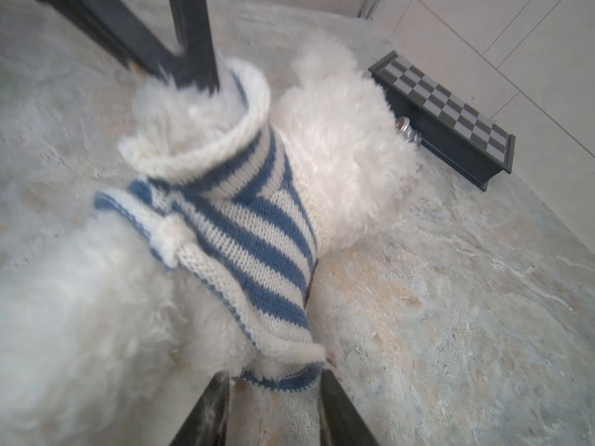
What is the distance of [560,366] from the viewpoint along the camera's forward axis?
296mm

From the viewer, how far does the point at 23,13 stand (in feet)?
0.90

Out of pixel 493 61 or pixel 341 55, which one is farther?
pixel 493 61

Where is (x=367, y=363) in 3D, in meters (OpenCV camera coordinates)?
(0.057, 0.109, 0.213)

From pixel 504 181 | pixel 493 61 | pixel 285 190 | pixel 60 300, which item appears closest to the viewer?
pixel 60 300

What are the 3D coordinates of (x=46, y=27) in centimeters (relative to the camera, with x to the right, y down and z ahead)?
(-28.6, -21.0, 27.4)

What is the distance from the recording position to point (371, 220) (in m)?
0.17

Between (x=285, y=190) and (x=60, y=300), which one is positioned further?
(x=285, y=190)

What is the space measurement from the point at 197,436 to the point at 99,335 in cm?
4.1

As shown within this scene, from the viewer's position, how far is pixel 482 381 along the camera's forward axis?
0.25 metres

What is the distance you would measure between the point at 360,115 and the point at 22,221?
248 mm

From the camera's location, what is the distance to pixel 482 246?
1.173ft

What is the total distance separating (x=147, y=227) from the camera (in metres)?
0.09

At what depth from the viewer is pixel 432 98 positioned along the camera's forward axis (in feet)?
1.48

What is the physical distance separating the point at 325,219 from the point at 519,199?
45.6 cm

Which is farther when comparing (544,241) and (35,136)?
(544,241)

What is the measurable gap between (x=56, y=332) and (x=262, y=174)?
0.279 feet

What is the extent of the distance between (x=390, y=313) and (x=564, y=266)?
1.071 ft

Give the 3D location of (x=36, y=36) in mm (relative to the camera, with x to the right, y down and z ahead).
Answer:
(-287, -193, 262)

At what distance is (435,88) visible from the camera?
477 mm

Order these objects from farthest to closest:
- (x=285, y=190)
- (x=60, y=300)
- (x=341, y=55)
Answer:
(x=341, y=55), (x=285, y=190), (x=60, y=300)

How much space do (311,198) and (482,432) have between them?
23.9 cm

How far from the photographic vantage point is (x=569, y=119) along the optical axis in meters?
0.48
